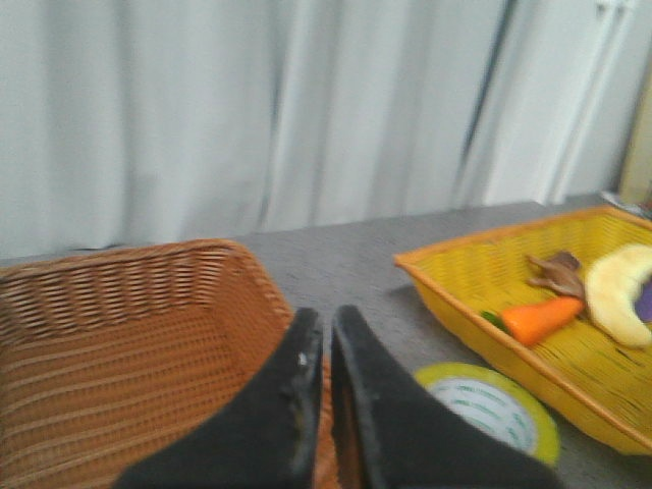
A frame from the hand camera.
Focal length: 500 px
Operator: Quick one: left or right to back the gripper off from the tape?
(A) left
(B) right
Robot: A
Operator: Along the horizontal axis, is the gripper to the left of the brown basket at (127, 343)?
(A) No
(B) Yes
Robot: A
